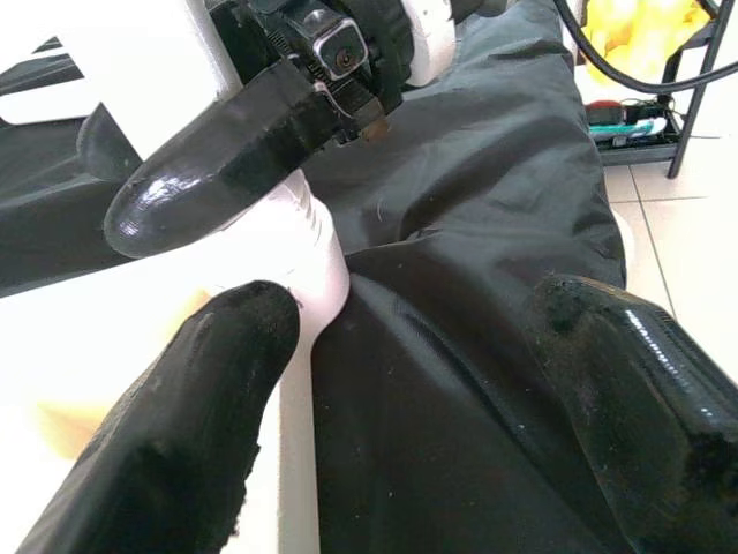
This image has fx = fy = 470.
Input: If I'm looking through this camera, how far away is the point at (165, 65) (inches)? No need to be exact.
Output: 4 inches.
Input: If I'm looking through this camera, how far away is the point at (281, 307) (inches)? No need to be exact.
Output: 4 inches.
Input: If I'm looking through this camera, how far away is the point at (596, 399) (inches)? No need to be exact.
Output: 3 inches.
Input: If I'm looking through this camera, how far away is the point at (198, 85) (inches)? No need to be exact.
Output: 4 inches.
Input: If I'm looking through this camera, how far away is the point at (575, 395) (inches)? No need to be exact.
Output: 3 inches.
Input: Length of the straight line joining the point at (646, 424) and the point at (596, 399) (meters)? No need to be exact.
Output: 0.01 meters.
